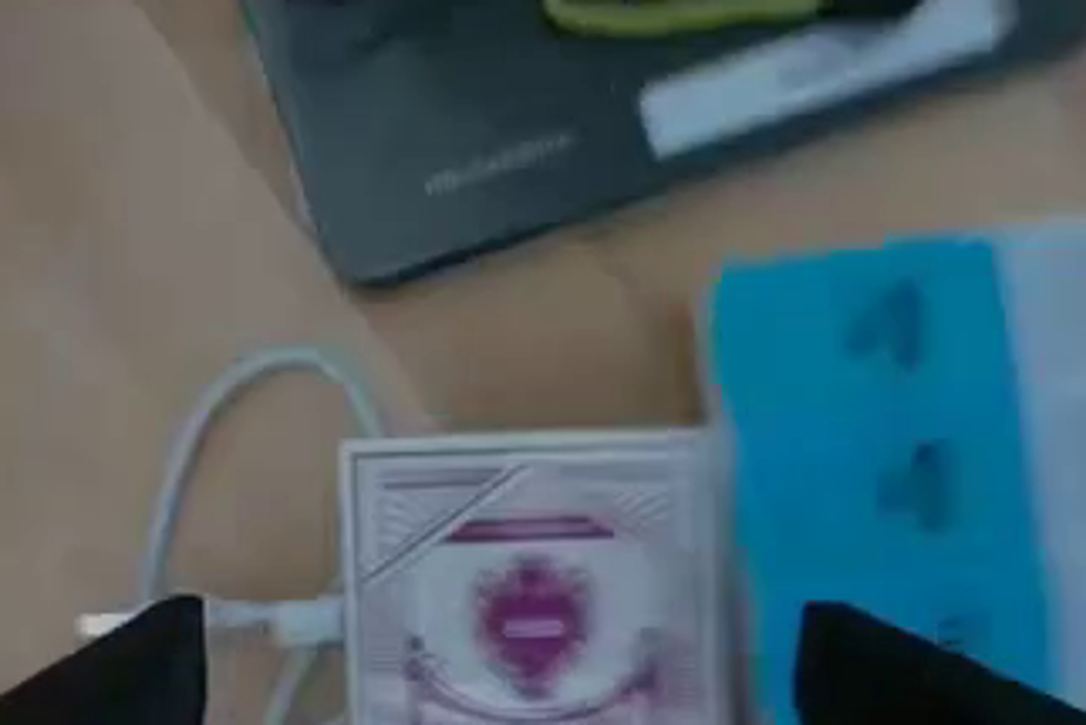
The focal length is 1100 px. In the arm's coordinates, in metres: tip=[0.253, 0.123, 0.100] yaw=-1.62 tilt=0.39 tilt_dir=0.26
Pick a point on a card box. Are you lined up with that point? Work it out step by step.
Card box: at (524, 686)
Where the gripper would land: (526, 567)
Error right in the image ≈ -0.001 m
Error up in the image ≈ -0.021 m
Image right, in the arm's axes = (cos(yaw), sin(yaw)) = (cos(-1.62), sin(-1.62)) = (-0.049, -0.999)
Image up, in the arm's axes = (-sin(yaw), cos(yaw)) = (0.999, -0.049)
Move = error right * image right + error up * image up = -0.001 * (-0.049, -0.999) + (-0.021) * (0.999, -0.049) = (-0.021, 0.002) m
Target = tip + move = (0.253, 0.123) + (-0.021, 0.002) = (0.232, 0.125) m
Length of the move = sqrt((-0.021)^2 + 0.002^2) = 0.021 m
Lined up (within 0.02 m)? 0.021 >= 0.02, so no
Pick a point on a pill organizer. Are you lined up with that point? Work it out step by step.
Pill organizer: at (1074, 487)
Where the gripper would land: (526, 567)
Error right in the image ≈ 0.100 m
Error up in the image ≈ 0.014 m
Image right, in the arm's axes = (cos(yaw), sin(yaw)) = (cos(-1.62), sin(-1.62)) = (-0.049, -0.999)
Image up, in the arm's axes = (-sin(yaw), cos(yaw)) = (0.999, -0.049)
Move = error right * image right + error up * image up = 0.100 * (-0.049, -0.999) + 0.014 * (0.999, -0.049) = (0.009, -0.101) m
Target = tip + move = (0.253, 0.123) + (0.009, -0.101) = (0.262, 0.022) m
Length of the move = sqrt(0.009^2 + (-0.101)^2) = 0.101 m
Lined up (within 0.02 m)? 0.101 >= 0.02, so no
